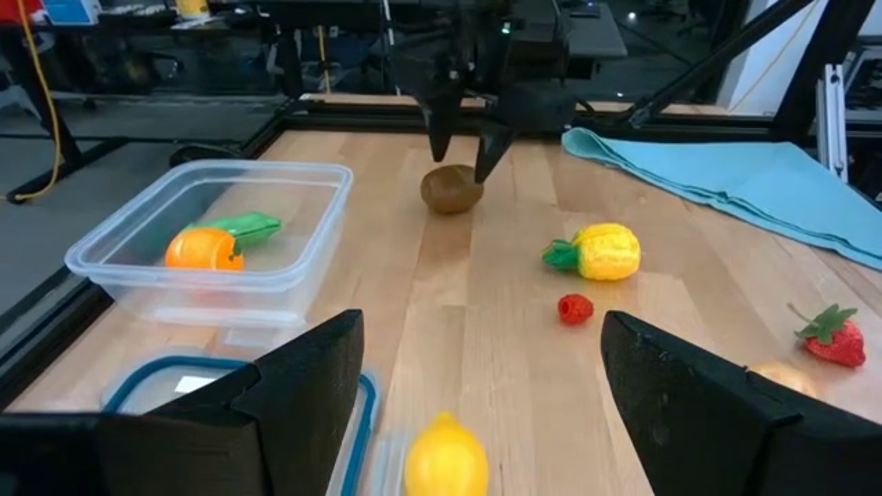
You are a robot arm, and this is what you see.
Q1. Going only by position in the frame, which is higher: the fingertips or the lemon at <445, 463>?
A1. The fingertips.

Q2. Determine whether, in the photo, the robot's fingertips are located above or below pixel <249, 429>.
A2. Above.

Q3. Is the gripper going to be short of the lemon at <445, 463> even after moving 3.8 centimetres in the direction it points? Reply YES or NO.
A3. YES.

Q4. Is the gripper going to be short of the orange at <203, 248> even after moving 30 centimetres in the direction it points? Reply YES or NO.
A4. NO.

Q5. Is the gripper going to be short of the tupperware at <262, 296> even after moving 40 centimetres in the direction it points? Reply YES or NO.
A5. NO.

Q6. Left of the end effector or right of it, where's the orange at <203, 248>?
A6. left

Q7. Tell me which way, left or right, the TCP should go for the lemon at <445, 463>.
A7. left

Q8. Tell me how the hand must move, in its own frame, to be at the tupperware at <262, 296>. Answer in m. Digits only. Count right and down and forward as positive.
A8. (-0.137, 0.079, 0.182)

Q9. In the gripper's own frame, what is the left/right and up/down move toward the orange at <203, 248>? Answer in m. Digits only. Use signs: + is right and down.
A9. (-0.196, 0.058)

